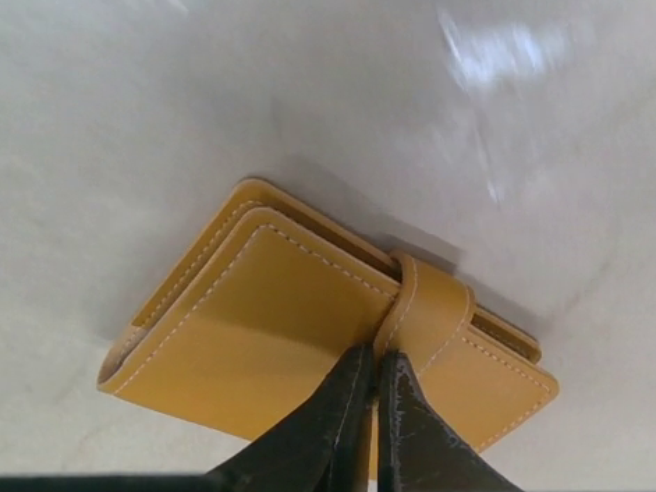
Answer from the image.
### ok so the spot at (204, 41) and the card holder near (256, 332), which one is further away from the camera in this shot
the card holder near (256, 332)

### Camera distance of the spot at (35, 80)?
12.6 cm

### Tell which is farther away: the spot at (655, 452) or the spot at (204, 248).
the spot at (655, 452)

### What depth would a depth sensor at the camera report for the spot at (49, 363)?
18.1 cm

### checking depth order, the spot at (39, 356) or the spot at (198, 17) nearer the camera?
the spot at (198, 17)

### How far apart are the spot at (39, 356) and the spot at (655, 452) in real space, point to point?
22.0 cm

